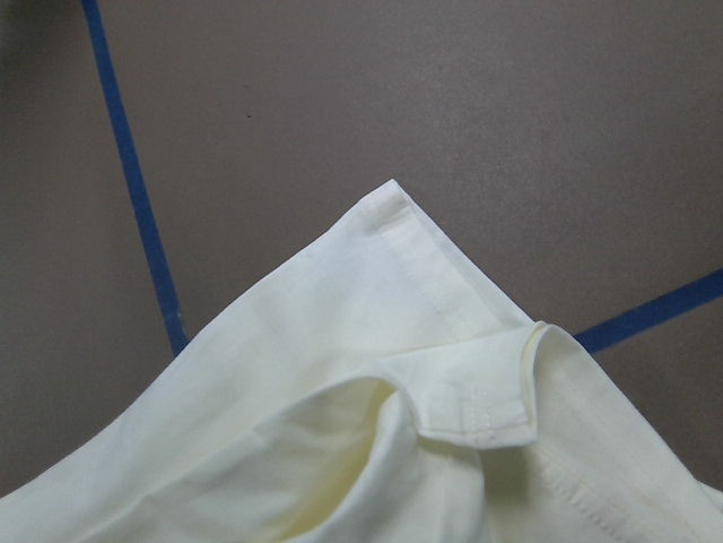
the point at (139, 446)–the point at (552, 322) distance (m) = 0.191
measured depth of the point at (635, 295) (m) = 0.222
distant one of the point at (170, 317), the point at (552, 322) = point at (170, 317)
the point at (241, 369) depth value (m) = 0.238
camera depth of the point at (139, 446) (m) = 0.235
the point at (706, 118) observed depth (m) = 0.241
